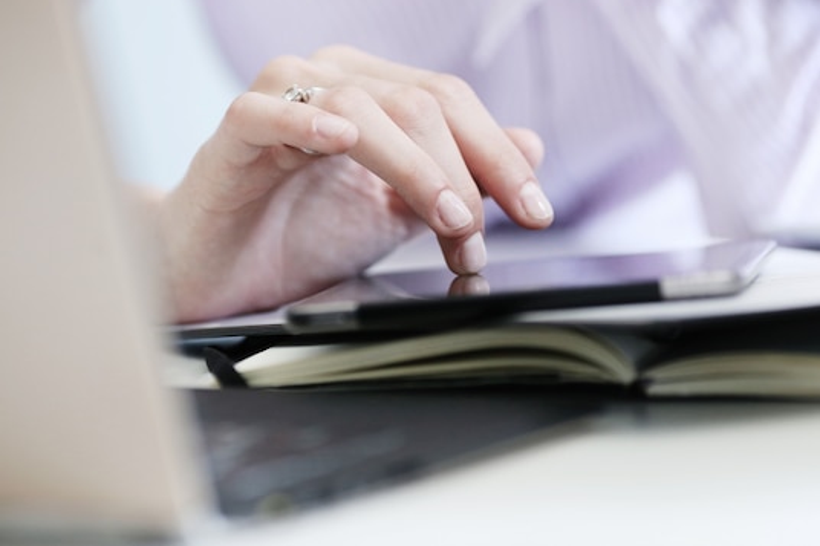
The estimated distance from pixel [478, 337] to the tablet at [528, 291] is 32 mm.
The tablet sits 577 mm from the camera.
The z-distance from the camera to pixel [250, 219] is 864 mm.
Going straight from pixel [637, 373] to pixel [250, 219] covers 334 mm.
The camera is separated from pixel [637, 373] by 595 mm.
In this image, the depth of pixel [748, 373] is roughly 588 mm.
